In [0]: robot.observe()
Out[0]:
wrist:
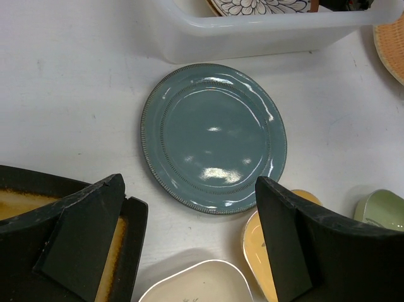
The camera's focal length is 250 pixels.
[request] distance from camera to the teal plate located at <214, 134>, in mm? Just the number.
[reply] 360
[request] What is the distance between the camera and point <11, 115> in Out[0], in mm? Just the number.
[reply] 291
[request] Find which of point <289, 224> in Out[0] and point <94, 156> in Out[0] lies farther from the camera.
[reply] point <94, 156> in Out[0]
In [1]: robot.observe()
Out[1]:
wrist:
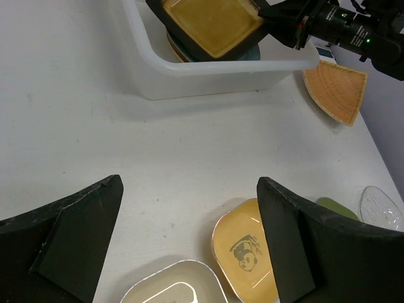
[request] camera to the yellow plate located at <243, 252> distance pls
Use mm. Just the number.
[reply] 403
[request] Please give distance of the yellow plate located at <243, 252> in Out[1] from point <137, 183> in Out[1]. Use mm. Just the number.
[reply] 204
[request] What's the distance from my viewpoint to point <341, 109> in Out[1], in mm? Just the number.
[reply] 674
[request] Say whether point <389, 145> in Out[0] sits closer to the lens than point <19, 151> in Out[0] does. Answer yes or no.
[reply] no
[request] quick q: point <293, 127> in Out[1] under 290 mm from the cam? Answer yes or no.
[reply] no
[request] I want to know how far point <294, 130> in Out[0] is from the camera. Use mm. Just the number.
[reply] 413
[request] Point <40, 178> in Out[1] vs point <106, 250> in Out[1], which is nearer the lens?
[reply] point <106, 250> in Out[1]
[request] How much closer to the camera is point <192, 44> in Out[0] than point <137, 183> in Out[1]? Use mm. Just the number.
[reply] 71
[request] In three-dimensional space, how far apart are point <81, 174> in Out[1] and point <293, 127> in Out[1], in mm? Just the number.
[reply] 464
